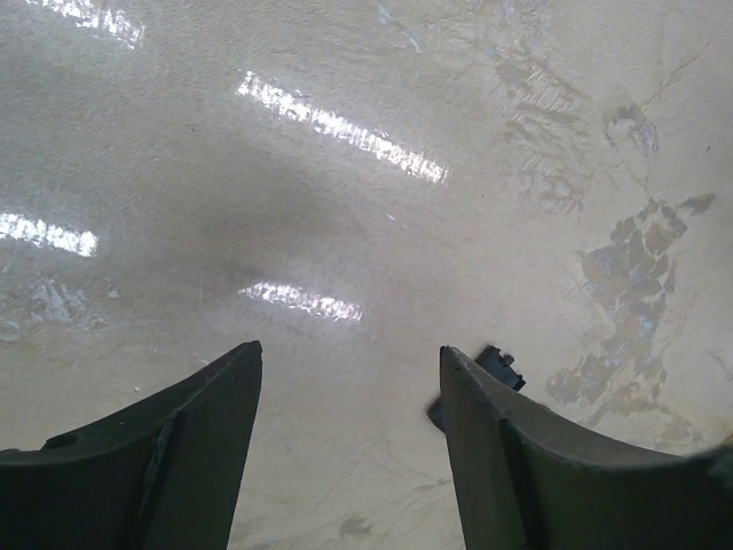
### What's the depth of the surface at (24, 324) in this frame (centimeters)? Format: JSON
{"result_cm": 16.5}

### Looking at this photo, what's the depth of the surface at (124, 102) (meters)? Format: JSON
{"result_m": 0.155}

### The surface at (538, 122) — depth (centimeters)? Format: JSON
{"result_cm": 22.4}

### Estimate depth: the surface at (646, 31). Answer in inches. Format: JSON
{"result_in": 9.2}

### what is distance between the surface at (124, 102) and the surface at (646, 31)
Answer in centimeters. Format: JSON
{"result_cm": 25.4}

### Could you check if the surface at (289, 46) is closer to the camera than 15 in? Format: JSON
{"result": true}

